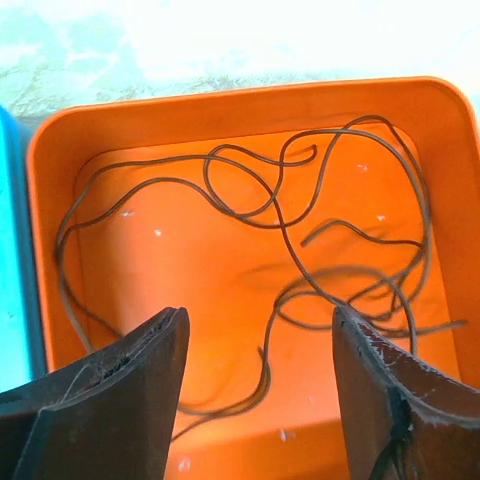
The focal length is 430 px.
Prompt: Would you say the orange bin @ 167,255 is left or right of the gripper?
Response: Left.

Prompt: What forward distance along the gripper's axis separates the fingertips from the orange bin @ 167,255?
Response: 6 cm.

